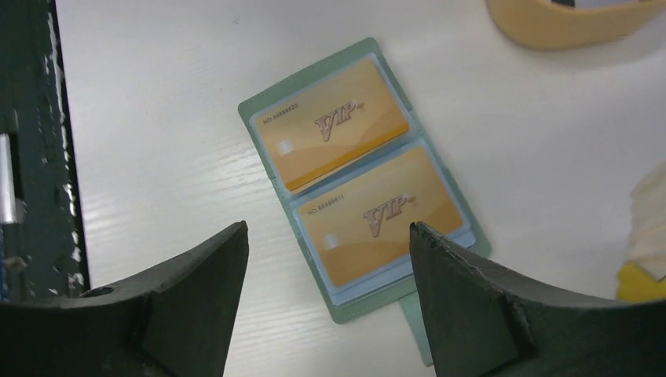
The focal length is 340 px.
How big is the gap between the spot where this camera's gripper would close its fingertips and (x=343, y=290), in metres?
0.069

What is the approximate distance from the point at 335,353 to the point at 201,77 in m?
0.209

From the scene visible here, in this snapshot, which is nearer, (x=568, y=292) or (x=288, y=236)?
(x=568, y=292)

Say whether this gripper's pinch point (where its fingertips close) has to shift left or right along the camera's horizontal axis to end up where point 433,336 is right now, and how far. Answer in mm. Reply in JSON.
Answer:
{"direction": "right", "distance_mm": 36}

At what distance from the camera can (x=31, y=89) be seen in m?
0.263

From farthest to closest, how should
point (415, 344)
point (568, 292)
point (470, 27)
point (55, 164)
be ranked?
point (55, 164), point (470, 27), point (415, 344), point (568, 292)

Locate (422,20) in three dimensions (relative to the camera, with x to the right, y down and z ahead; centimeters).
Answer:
(6.2, -11.5, 22.9)

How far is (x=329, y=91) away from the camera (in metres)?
0.221

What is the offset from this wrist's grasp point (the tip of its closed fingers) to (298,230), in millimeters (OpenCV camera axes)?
(-19, 9, 65)

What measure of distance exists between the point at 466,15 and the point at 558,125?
0.093m

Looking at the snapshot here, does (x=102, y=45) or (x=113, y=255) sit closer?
(x=113, y=255)

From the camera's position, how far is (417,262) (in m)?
0.136

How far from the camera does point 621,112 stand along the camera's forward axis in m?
0.204

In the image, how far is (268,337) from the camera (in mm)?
212

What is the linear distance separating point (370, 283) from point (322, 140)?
0.092 m

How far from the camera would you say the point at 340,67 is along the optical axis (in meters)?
0.227

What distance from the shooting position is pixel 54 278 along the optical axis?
23.6 cm

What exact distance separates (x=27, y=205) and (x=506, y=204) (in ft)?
1.093

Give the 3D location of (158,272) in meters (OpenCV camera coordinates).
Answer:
(-0.045, 0.022, 0.089)

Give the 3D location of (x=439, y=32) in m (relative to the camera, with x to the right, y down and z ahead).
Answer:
(0.073, -0.105, 0.226)

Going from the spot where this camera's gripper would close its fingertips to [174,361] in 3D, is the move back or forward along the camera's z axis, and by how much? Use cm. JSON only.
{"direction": "back", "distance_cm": 7.0}

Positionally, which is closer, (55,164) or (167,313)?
(167,313)

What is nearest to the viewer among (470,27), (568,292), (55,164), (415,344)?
(568,292)

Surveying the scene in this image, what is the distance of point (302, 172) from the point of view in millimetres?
214

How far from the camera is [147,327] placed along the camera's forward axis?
2.65 inches

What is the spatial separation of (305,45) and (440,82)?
9.6 cm

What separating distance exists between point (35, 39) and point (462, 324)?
361 millimetres
